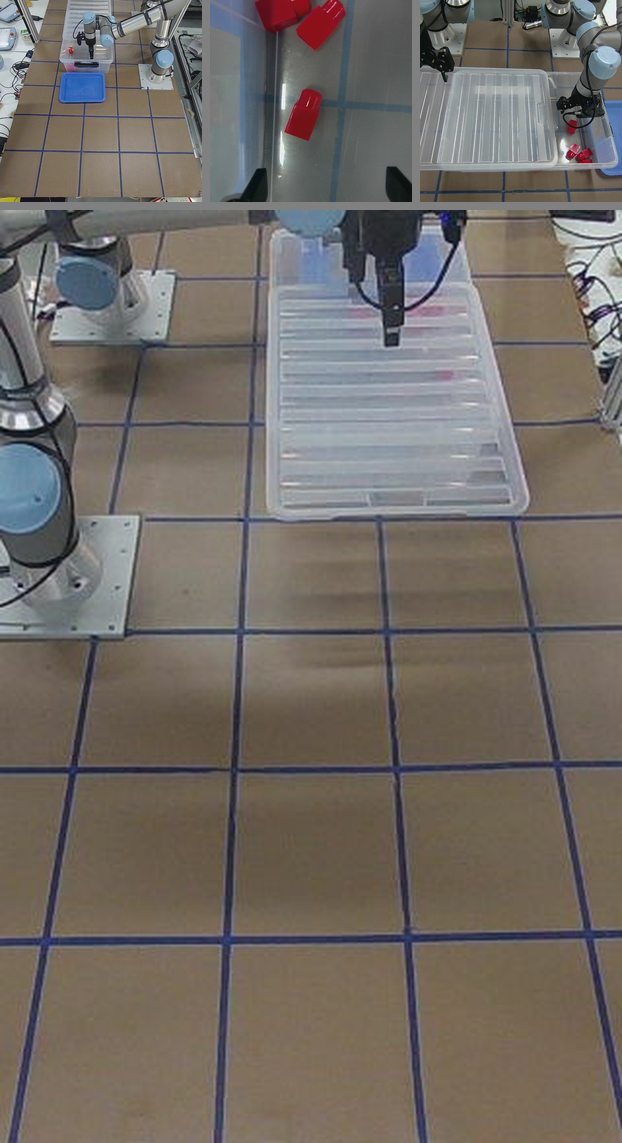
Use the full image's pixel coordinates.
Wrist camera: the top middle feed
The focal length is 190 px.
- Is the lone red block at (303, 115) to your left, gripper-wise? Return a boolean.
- true
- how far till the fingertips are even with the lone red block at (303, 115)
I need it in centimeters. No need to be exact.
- 7 centimeters
